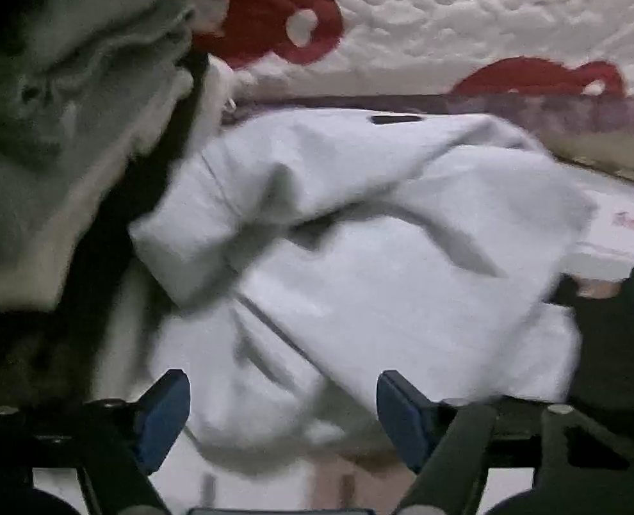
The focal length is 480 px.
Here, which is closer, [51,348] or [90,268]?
[51,348]

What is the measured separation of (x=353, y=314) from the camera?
7.93 inches

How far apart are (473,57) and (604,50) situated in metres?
0.144

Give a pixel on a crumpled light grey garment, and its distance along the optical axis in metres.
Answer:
[357,257], 0.212 metres

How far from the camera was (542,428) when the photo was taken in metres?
0.085

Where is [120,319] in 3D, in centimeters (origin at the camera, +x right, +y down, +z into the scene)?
(-10.8, 3.4, 24.7)

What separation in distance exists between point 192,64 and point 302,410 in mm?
302

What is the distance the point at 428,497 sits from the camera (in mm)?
65

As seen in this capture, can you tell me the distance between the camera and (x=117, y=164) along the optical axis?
259mm

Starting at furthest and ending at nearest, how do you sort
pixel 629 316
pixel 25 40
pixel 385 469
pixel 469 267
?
pixel 629 316 > pixel 385 469 > pixel 469 267 > pixel 25 40

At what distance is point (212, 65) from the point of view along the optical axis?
42.5 cm

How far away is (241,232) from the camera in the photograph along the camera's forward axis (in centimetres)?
23.2

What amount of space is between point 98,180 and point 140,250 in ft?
0.140

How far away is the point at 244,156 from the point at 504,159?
0.425ft

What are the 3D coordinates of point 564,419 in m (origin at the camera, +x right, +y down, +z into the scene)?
(0.053, 0.034, 0.088)

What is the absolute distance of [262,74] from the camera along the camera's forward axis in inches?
18.33

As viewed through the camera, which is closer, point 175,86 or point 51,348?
point 51,348

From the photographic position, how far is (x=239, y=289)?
7.98 inches
